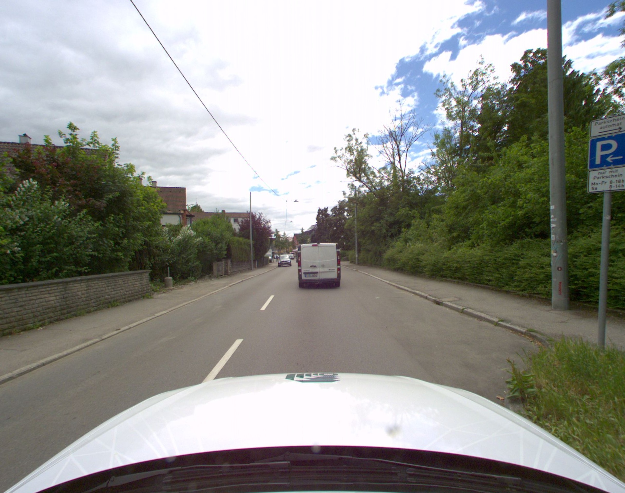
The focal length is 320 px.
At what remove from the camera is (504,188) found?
35.5 ft

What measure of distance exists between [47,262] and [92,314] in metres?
1.82

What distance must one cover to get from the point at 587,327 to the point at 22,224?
12477 millimetres

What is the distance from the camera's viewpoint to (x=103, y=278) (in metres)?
11.0

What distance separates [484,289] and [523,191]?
329 centimetres

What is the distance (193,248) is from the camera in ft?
67.4

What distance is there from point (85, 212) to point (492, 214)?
13.5 meters

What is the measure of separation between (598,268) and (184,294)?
43.9 ft

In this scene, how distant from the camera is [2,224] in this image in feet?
23.4

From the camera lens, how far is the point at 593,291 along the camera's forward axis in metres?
7.05

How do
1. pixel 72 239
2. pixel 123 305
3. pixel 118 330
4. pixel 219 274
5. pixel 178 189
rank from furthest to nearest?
pixel 178 189 > pixel 219 274 > pixel 123 305 > pixel 72 239 > pixel 118 330

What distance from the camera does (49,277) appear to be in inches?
328

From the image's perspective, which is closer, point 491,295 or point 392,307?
point 392,307

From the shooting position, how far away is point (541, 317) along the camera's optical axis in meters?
6.75

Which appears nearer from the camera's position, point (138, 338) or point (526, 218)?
point (138, 338)

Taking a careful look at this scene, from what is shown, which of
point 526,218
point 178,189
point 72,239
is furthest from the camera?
point 178,189

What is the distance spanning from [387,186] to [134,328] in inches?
1037

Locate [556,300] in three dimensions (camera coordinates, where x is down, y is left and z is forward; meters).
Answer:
(1.21, -5.47, 7.26)

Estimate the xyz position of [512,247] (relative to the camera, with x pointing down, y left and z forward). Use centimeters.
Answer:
(5, -600, 973)

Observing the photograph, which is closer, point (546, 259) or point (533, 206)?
point (546, 259)

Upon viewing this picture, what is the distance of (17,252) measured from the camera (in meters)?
7.62

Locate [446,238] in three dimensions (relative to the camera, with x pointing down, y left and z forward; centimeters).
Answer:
(-38, -668, 1614)

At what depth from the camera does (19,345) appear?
5870mm
